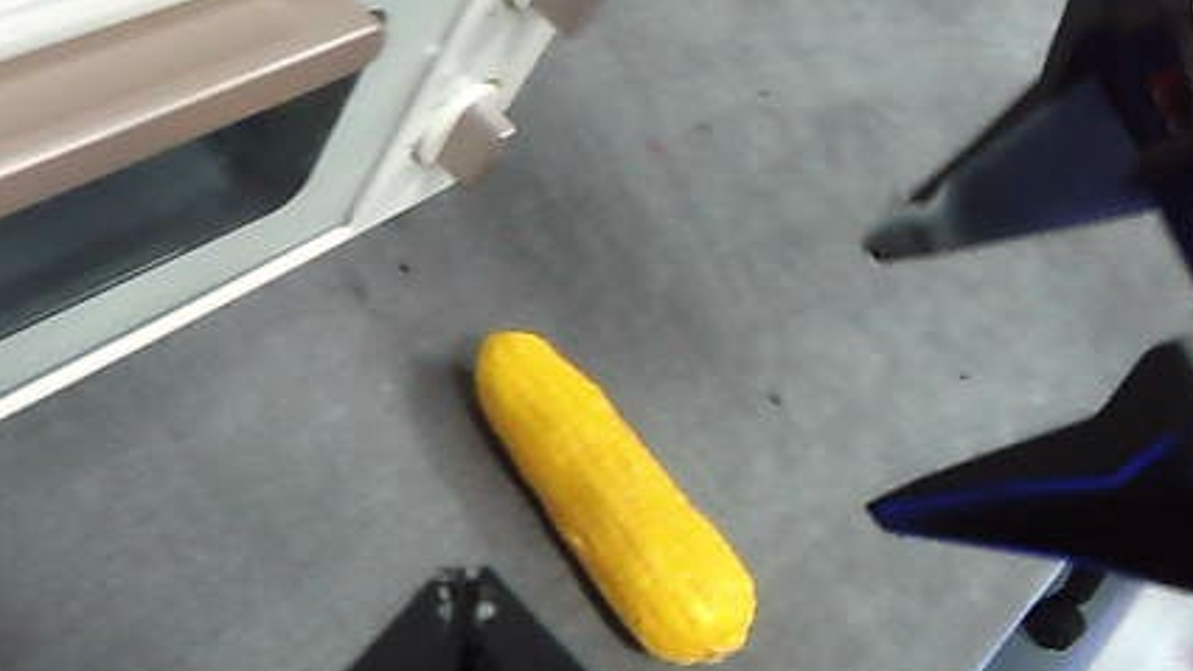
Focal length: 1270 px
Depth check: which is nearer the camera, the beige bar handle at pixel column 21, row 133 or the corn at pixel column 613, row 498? Should be the beige bar handle.
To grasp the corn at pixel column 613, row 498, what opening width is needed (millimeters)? I'd estimate 44 mm.
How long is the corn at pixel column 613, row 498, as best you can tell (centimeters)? Roughly 13.8 cm.
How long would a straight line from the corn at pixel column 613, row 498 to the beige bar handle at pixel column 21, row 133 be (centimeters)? ~26.1 cm
